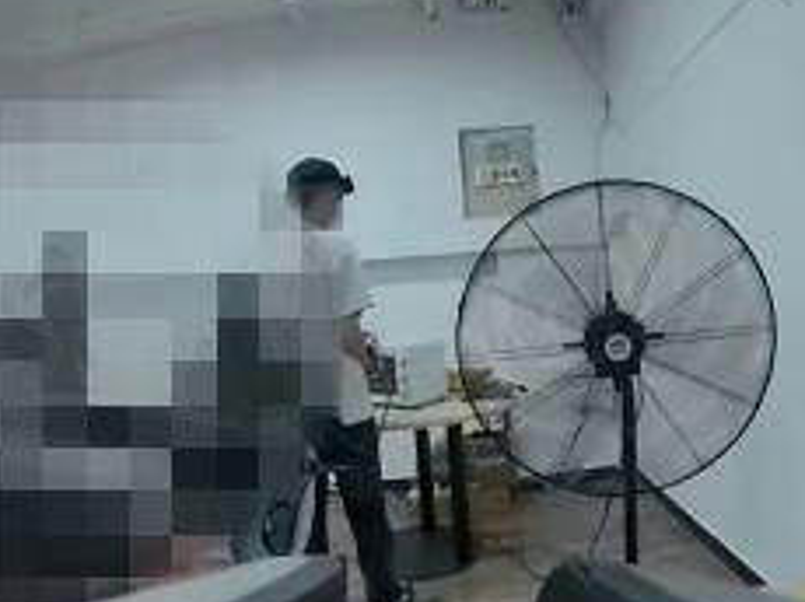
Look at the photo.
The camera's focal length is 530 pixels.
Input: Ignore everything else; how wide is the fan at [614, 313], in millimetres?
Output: Around 799 millimetres, I'd say.
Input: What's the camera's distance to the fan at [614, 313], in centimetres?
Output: About 130.0 centimetres from the camera.
